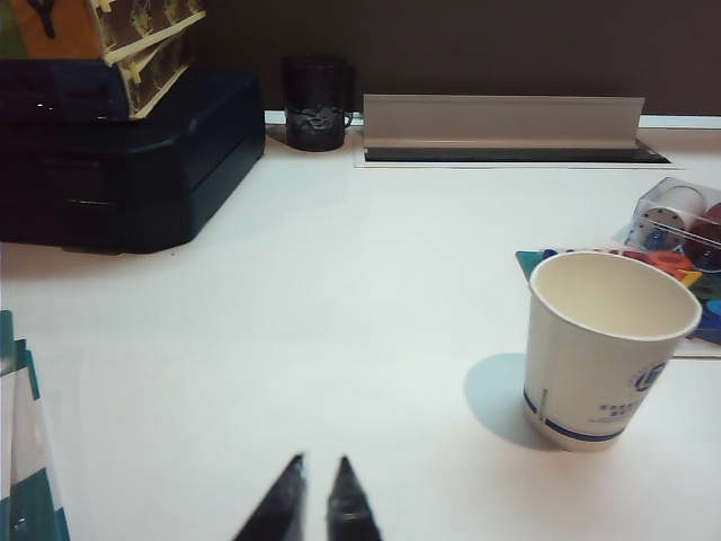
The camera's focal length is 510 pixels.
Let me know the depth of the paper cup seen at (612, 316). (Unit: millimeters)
280
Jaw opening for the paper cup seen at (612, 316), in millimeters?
65
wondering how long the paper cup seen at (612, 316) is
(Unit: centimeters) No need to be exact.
10
